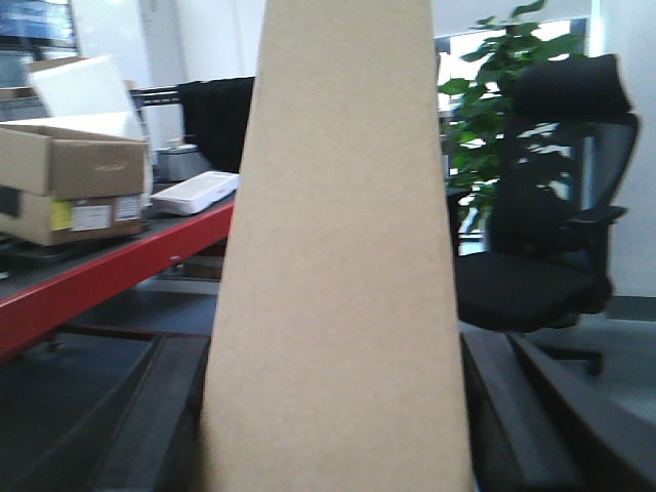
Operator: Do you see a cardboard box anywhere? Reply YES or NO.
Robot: YES
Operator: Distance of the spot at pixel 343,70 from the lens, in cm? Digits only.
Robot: 10.7
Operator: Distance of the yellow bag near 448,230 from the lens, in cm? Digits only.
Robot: yellow bag not found
